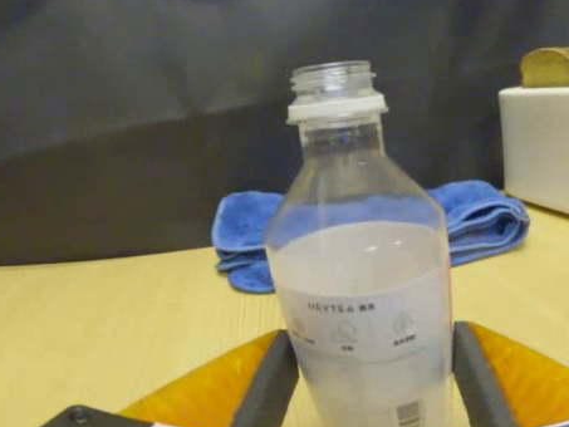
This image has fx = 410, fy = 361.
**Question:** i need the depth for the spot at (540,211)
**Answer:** 0.440 meters.

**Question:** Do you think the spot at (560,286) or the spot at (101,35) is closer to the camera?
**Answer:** The spot at (560,286).

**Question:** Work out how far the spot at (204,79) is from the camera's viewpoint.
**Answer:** 0.448 meters.

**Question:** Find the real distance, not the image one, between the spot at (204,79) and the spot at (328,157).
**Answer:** 0.375 meters.

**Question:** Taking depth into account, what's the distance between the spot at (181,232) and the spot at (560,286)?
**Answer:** 0.441 meters.

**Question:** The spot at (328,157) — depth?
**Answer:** 0.127 meters.

